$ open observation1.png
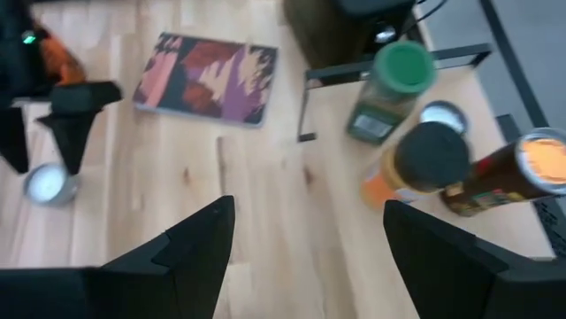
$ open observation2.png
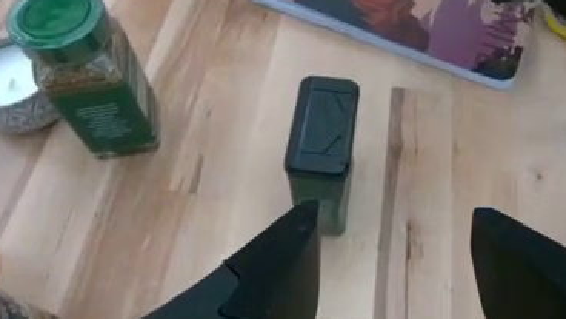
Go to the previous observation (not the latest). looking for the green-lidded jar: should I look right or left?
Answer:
right
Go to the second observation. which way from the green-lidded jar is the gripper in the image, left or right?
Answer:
right
